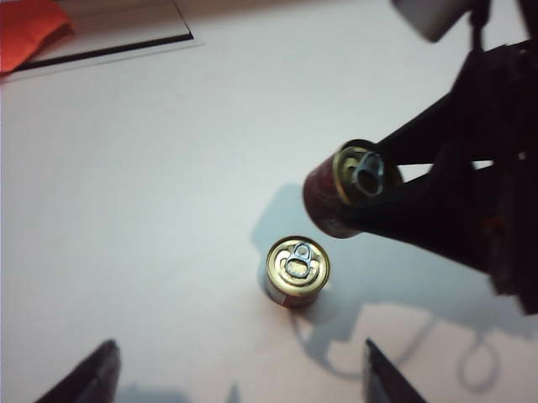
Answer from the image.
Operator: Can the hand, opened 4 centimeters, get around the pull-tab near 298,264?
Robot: yes
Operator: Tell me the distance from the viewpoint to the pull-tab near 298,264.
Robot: 313 millimeters
